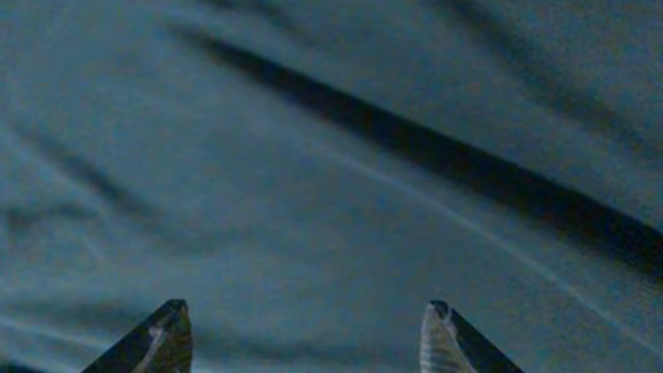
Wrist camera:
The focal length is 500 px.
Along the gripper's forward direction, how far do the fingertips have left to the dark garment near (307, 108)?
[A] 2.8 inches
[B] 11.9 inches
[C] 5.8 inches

C

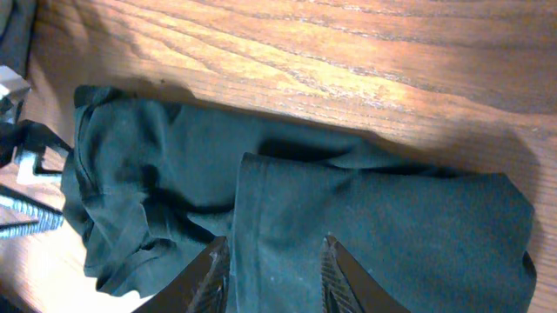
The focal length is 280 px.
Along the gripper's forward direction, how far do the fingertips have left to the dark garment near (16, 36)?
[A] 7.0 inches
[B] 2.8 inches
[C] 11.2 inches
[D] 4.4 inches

C

